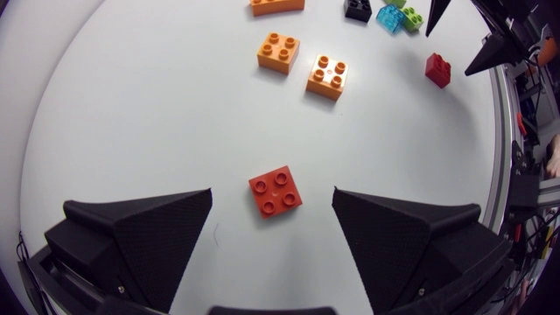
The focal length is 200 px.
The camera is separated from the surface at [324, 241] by 15 cm.
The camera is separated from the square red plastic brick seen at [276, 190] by 14 cm.
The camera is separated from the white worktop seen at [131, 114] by 18 cm.
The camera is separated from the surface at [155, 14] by 22 cm.
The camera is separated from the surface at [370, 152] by 16 cm.
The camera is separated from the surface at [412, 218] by 5 cm.
